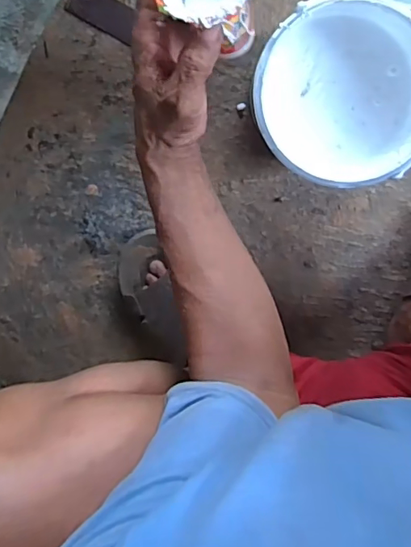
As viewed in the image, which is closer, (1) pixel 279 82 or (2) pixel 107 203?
(1) pixel 279 82

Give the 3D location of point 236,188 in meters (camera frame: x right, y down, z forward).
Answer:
(0.044, -0.118, 0.683)

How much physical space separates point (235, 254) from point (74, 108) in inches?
13.98

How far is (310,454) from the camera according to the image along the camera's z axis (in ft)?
1.121

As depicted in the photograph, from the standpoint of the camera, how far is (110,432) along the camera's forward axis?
0.392m

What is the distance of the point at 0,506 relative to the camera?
341 millimetres

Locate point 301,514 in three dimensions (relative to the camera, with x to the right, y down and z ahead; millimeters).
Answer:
(52, 124, 303)

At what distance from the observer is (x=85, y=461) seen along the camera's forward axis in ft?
1.221

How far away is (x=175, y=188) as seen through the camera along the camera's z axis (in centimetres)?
40.6

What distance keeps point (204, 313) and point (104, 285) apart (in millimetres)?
338

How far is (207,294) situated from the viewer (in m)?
0.432

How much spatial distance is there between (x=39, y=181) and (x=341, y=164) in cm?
40.3

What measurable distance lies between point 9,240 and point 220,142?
32.5cm

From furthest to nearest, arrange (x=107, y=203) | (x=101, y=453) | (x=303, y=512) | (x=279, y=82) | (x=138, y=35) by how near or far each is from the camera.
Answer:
(x=107, y=203)
(x=279, y=82)
(x=101, y=453)
(x=138, y=35)
(x=303, y=512)

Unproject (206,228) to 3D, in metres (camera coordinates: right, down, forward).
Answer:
(0.001, -0.039, 0.422)

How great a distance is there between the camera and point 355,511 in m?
0.298

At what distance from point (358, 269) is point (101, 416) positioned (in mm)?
443

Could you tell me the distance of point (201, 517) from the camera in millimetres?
304

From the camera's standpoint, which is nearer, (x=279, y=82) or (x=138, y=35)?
(x=138, y=35)

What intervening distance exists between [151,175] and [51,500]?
0.739ft

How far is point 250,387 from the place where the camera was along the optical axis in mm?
439

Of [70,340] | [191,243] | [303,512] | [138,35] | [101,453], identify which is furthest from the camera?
[70,340]
